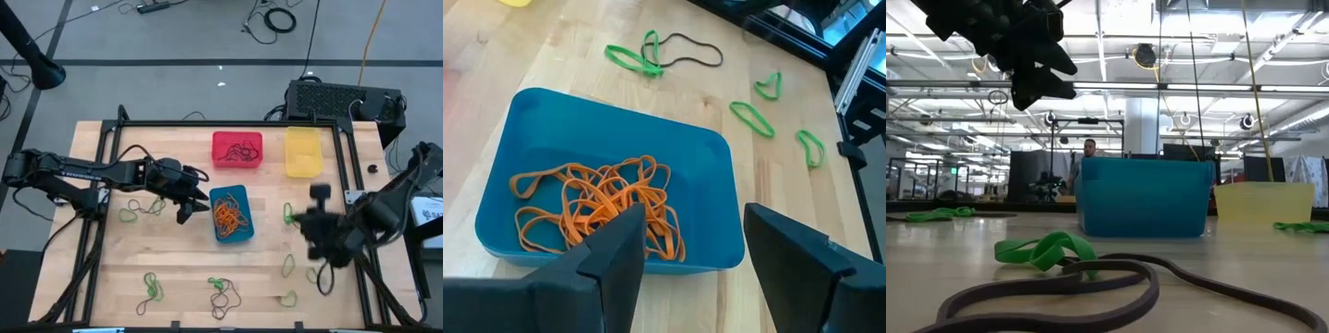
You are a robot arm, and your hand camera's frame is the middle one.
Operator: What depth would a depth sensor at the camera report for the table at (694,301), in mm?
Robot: 264
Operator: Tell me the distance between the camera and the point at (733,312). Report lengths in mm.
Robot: 272
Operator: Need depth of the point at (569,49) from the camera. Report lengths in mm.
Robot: 353
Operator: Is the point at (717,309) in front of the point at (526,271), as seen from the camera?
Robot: No
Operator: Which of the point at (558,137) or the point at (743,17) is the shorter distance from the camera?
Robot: point at (558,137)
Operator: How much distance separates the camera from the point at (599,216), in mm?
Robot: 244
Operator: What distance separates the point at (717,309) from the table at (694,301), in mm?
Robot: 24
